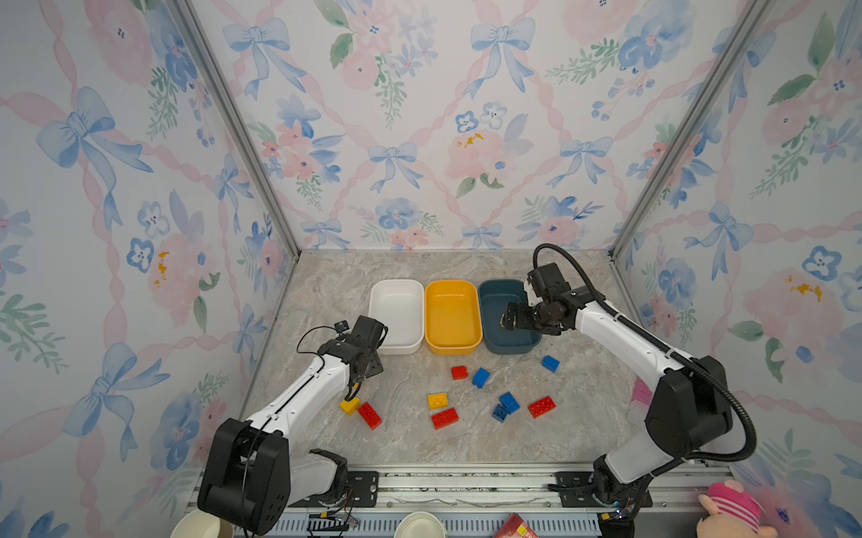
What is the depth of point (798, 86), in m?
0.640
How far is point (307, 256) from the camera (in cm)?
123.3
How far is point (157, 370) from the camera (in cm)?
64.1
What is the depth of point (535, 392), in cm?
90.5
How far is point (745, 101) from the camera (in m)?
0.749
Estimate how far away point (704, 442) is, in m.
0.460
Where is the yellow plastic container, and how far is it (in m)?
(453, 311), 1.064 m
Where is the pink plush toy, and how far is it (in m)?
(730, 505), 0.683 m
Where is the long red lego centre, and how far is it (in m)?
(441, 420), 0.839 m
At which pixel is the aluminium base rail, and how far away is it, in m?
(471, 500), 0.746 m
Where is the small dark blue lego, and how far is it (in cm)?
(500, 413), 84.8 cm
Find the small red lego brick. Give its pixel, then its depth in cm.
(459, 373), 93.7 cm
